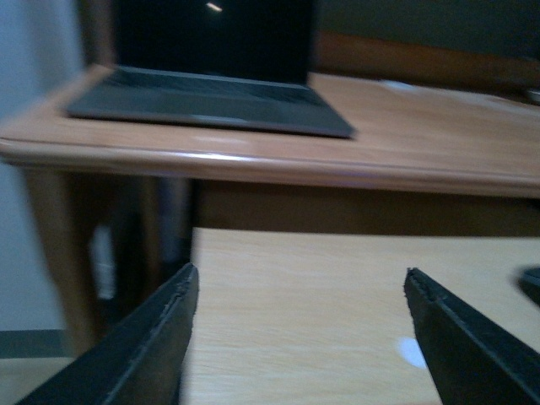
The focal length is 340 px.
- Depth of the mouse seen at (531, 281) from the viewer, in centimetres? Round it. Return JSON.
- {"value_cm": 33}
- I want to know how far the spot at (364, 149) is from the camera. (Unit: centimetres) Round it. Return JSON.
- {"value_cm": 34}
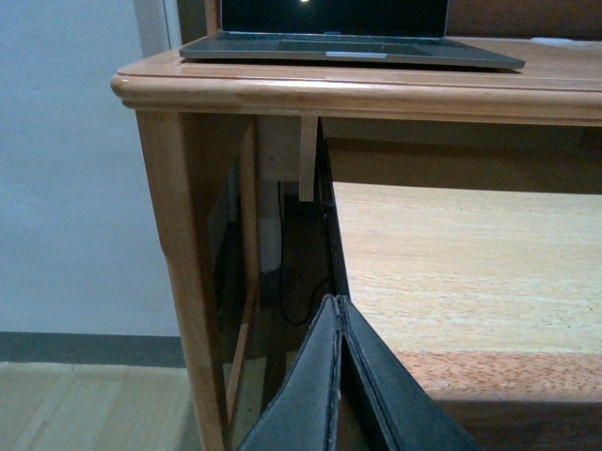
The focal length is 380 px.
- Depth of the desk leg seen at (180, 264) from the viewer, in centimetres? Round it. Return JSON.
- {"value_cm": 37}
- I want to know how far the spot at (360, 169) is from the camera. (Unit: centimetres) Round it. Return JSON.
- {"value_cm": 33}
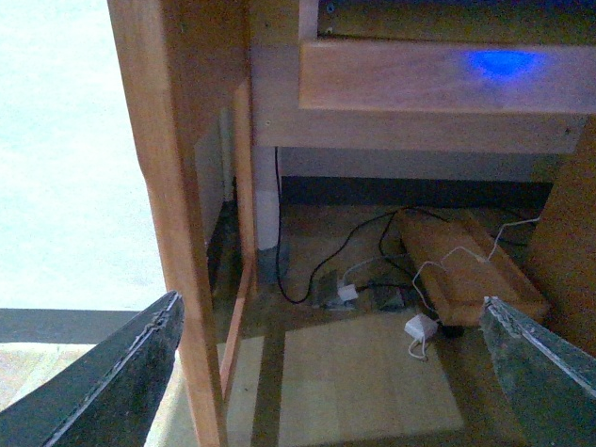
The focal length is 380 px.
- Depth of the spot at (553, 399) from the viewer, in centimetres? Round it. Return JSON.
- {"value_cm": 8}
- I want to know how far the white adapter seen at (420, 330) is from the camera. (Unit: centimetres) Round it. Return JSON.
- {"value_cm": 95}
